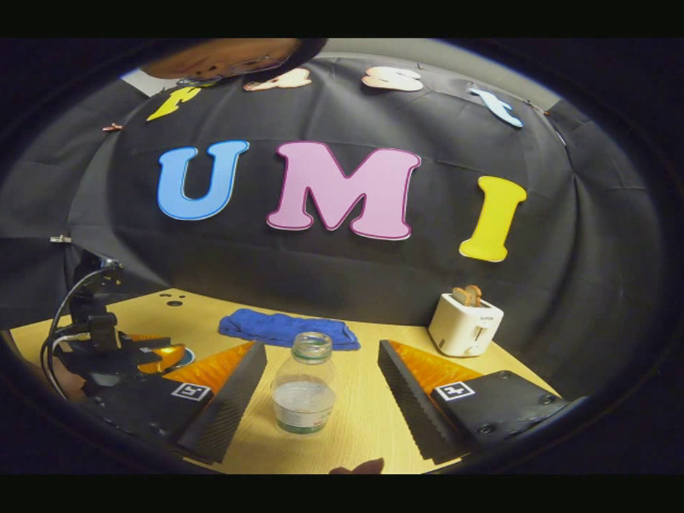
**What's the range from the camera to the point at (248,254)? Use millimetres. No need to be exact. Format: JSON**
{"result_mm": 648}

**Find the distance between the point at (239,179) and the camera. Use millimetres. No need to be exact. Format: JSON**
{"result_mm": 575}

**How far away from the viewer does the point at (414,159) sit? Use millimetres. No need to be exact. Format: JSON**
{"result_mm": 592}

